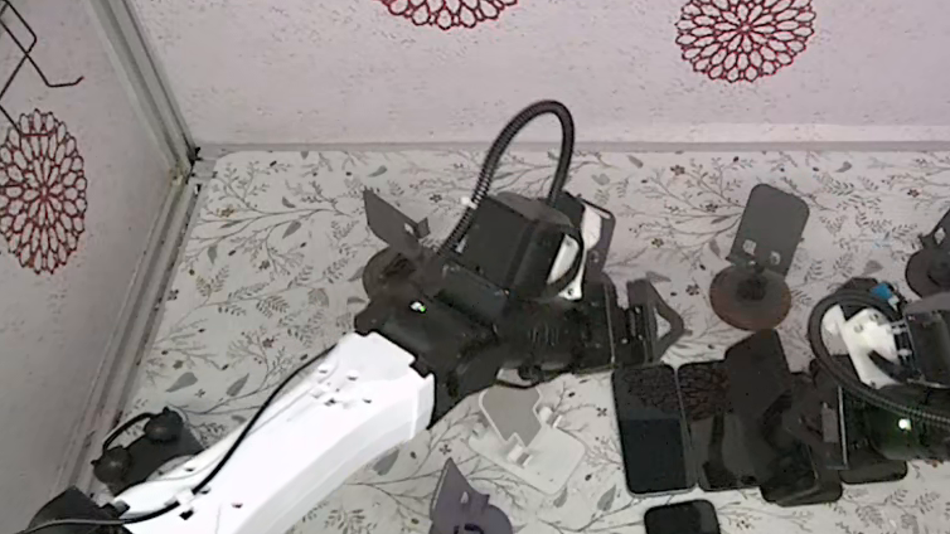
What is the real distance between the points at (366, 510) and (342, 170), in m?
0.478
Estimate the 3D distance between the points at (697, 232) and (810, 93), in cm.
25.5
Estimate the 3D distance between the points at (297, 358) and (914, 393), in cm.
66.2
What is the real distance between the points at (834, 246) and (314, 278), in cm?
62.7
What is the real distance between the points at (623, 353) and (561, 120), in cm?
18.4
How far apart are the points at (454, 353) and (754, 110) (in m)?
0.785
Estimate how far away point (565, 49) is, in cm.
117.3
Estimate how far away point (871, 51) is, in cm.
118.4
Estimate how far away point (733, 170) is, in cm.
122.6
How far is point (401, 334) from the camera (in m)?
0.581
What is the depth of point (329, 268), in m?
1.118
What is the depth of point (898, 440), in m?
0.692
